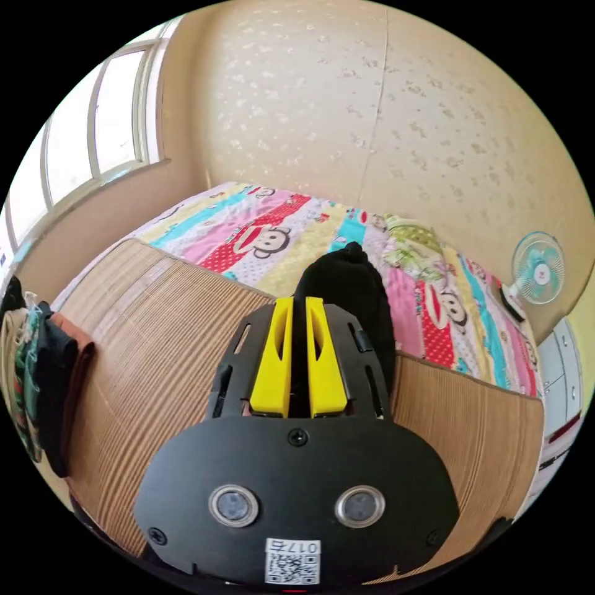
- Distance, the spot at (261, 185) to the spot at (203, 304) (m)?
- 1.007 m
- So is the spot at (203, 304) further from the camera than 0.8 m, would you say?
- No
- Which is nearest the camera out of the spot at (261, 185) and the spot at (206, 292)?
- The spot at (206, 292)
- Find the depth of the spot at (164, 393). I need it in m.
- 0.252 m
